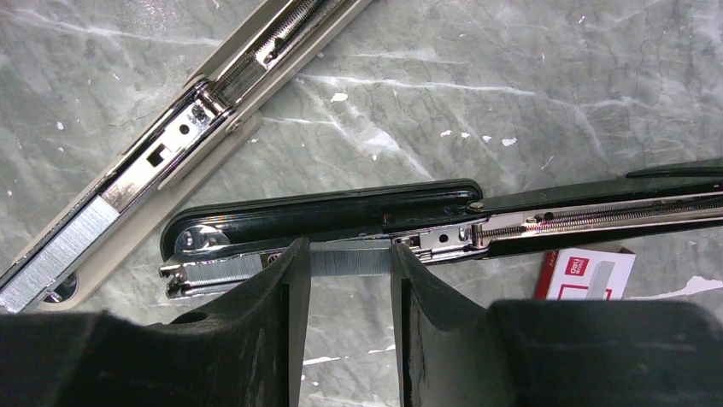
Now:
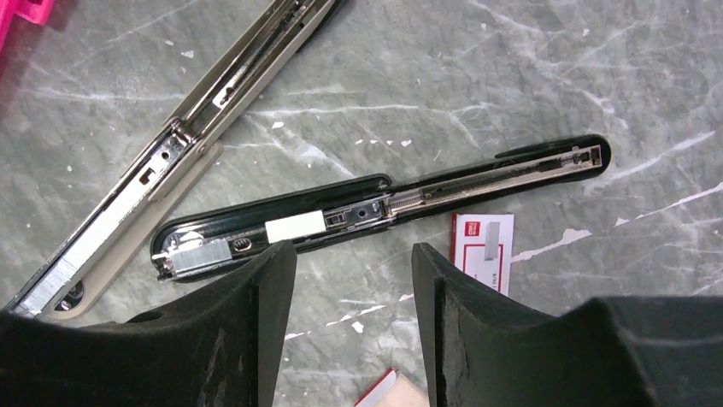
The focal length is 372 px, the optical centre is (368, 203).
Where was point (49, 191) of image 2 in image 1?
[35, 152]
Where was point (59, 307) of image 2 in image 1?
[49, 298]
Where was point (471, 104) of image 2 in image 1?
[609, 98]
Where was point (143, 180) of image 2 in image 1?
[152, 159]
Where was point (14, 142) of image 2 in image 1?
out of view
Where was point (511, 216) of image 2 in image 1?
[632, 257]
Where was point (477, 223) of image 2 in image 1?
[584, 260]
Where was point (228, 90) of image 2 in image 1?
[278, 42]
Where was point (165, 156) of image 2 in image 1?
[184, 129]
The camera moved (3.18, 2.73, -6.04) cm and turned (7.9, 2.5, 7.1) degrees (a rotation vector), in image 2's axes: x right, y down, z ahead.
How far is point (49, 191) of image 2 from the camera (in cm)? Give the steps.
In image 1: (35, 152)
Lens distortion: small
Corrected for the turn = (35, 152) rotated by (-7.9, -2.5, -7.1) degrees = (4, 247)
Parallax in y = 247 - 191 = 56 px
Pixels from centre = 247 - 203 = 44 px
Depth = (focal length × move down - pixels from centre × move ahead) / parallax = (372 × 2.73 - 44 × (-6.04)) / 56 = (1015.56 - (-265.76)) / 56 = 1281.32 / 56 = 22.9 cm
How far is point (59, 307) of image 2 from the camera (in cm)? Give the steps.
In image 1: (49, 298)
Lens distortion: small
Corrected for the turn = (49, 298) rotated by (-7.9, -2.5, -7.1) degrees = (20, 405)
Parallax in y = 405 - 307 = 98 px
Pixels from centre = 405 - 203 = 202 px
Depth = (focal length × move down - pixels from centre × move ahead) / parallax = (372 × 2.73 - 202 × (-6.04)) / 98 = (1015.56 - (-1220.08)) / 98 = 2235.64 / 98 = 22.8 cm
